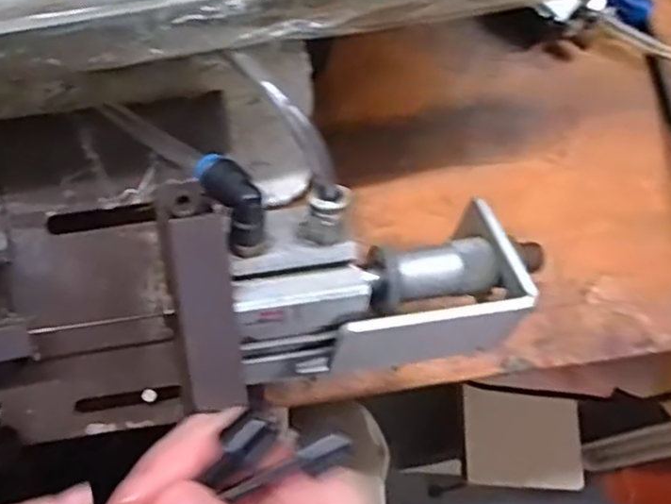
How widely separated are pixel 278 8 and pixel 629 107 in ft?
0.848

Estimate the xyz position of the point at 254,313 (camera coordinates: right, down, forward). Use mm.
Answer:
(-31, 23, 250)

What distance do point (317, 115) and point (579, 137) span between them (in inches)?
5.57

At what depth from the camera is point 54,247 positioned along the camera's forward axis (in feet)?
0.938

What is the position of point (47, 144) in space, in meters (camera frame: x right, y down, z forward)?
(-0.129, -0.048, 0.285)

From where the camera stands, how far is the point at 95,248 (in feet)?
0.956

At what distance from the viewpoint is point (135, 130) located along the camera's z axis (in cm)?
29.3

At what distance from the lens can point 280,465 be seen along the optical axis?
0.656 ft

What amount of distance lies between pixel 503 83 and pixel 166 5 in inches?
9.51

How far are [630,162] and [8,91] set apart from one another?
1.078 ft

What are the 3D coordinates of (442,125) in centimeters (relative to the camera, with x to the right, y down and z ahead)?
(5.1, -6.8, 40.5)

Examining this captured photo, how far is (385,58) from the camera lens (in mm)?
410

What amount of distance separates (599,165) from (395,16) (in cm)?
19.3

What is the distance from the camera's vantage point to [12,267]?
0.914ft

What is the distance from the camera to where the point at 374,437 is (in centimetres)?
62.1

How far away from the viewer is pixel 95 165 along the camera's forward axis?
291 millimetres

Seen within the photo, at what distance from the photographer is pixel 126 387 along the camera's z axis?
0.973ft
